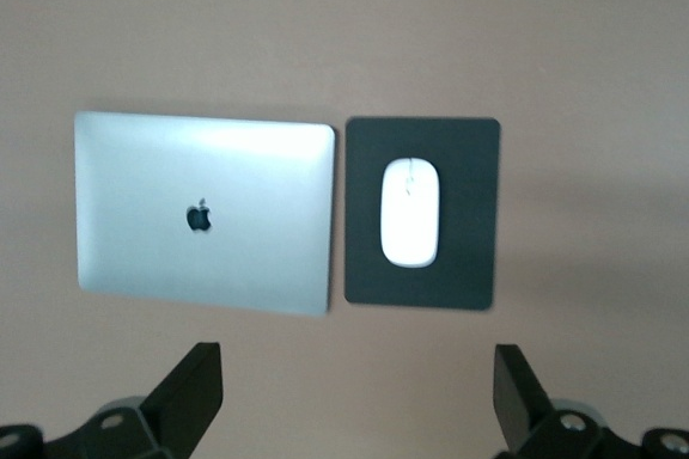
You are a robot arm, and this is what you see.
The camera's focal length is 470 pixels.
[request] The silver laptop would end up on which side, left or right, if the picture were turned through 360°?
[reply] left
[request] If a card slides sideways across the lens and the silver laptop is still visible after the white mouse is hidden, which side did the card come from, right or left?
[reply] right
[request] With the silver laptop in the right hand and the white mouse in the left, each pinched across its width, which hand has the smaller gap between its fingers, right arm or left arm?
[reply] left arm
